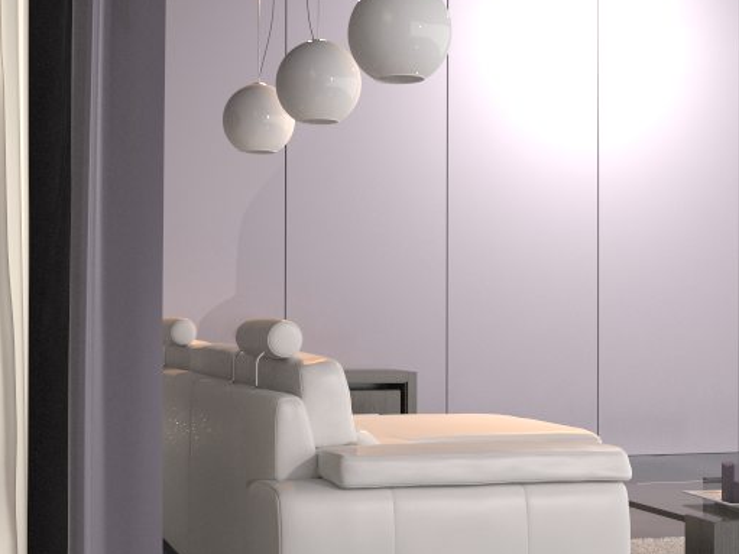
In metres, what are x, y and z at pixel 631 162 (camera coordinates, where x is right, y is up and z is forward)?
(1.62, 0.71, 8.11)

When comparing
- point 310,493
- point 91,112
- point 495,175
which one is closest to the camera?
point 91,112

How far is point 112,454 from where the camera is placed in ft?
4.54

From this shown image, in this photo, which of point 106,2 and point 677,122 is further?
point 677,122

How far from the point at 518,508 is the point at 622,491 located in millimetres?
296

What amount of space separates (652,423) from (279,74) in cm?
445

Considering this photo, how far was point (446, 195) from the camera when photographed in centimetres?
771

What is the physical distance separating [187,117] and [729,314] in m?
3.67

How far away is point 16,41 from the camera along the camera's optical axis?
102 centimetres

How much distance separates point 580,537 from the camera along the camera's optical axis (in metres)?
3.23

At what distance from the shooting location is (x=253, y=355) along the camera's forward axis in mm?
3669

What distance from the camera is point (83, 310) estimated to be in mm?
1353

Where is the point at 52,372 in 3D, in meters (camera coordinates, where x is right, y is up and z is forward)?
(-0.44, -0.13, 1.73)

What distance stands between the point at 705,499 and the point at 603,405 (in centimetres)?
381

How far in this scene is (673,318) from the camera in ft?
26.8

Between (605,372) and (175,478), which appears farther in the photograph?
(605,372)

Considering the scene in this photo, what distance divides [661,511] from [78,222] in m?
3.01

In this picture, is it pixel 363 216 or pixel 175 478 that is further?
pixel 363 216

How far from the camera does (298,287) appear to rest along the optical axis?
741cm

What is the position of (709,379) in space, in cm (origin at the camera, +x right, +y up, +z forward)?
(215, -65, 825)

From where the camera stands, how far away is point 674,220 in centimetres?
820

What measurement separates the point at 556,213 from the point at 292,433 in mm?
4991

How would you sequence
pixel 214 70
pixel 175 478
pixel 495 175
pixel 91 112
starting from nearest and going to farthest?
pixel 91 112, pixel 175 478, pixel 214 70, pixel 495 175
